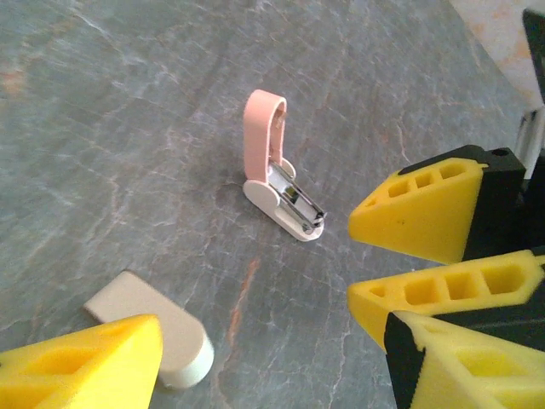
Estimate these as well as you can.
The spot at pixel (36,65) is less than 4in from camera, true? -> No
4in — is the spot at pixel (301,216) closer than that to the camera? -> No
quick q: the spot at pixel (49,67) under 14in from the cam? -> Yes
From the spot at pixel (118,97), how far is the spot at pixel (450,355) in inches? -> 8.3
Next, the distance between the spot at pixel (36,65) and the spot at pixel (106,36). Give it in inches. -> 1.9
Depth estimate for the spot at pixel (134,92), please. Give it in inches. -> 8.2
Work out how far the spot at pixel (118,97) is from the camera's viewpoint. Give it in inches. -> 8.0
